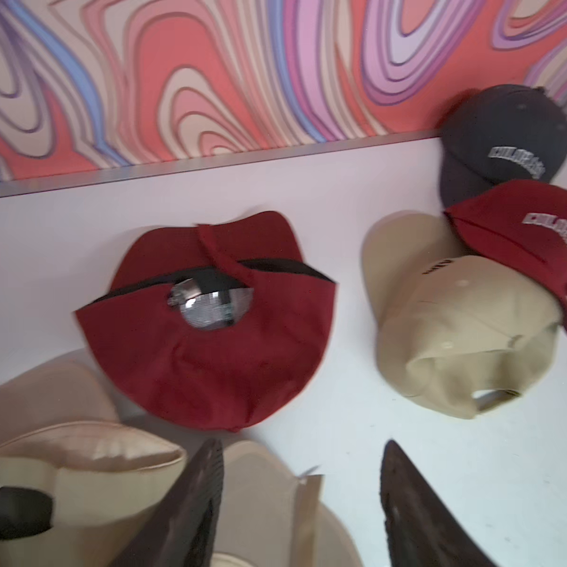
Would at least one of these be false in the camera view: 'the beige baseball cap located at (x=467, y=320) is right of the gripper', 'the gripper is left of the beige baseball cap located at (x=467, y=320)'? no
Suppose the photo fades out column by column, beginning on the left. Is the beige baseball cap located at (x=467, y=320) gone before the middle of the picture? no
